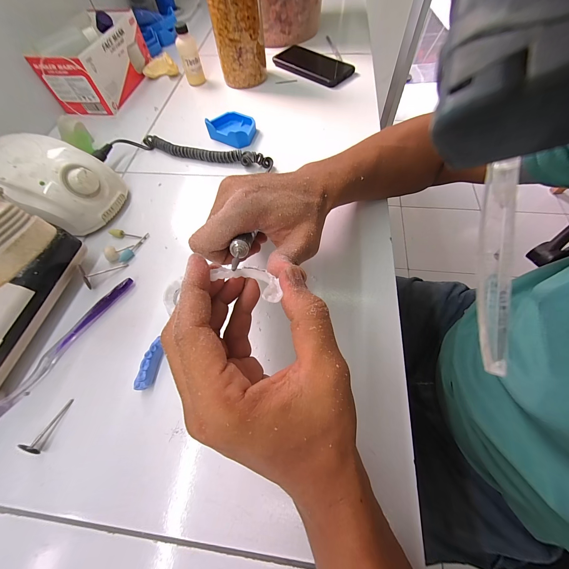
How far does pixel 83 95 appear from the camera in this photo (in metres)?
0.441

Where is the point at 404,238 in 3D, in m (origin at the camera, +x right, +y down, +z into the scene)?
(0.587, -0.227, 1.206)

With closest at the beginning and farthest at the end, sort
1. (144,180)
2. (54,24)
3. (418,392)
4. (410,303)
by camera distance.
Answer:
1. (144,180)
2. (418,392)
3. (410,303)
4. (54,24)

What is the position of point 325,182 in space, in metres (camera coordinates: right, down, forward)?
(0.039, -0.097, 0.232)

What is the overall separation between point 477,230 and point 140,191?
1360mm

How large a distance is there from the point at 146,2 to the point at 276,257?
2.885 ft

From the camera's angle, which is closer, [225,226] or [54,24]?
[225,226]

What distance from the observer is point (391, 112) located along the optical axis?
4.897 feet

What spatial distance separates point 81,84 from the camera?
0.425 meters

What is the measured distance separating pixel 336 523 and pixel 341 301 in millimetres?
186

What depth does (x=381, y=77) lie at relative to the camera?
1.307 metres

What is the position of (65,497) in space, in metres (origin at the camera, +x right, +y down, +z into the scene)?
(-0.178, 0.174, 0.200)

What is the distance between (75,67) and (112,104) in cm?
6.2

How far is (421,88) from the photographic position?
2060 millimetres

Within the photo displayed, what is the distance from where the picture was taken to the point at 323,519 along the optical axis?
0.134 metres

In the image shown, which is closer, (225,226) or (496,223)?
(225,226)

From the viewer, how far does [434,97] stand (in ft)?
7.014

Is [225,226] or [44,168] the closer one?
[225,226]

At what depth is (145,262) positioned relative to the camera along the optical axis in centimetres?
30.7

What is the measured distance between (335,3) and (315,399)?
3.694 ft

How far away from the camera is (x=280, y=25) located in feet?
1.748

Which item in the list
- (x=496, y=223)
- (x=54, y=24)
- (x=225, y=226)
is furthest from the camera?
(x=496, y=223)

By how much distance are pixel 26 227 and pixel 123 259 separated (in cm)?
13.3
